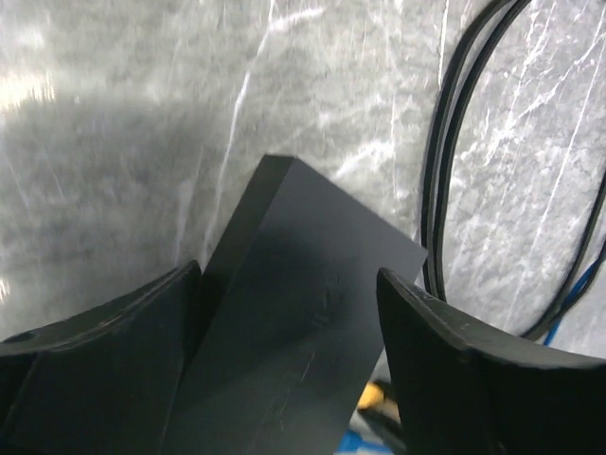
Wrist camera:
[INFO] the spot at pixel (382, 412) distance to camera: 20.5 cm
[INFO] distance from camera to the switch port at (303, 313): 15.7 cm
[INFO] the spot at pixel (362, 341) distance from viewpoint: 18.2 cm
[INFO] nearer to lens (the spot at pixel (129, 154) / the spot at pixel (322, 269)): the spot at pixel (129, 154)
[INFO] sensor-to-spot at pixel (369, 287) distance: 17.6 cm
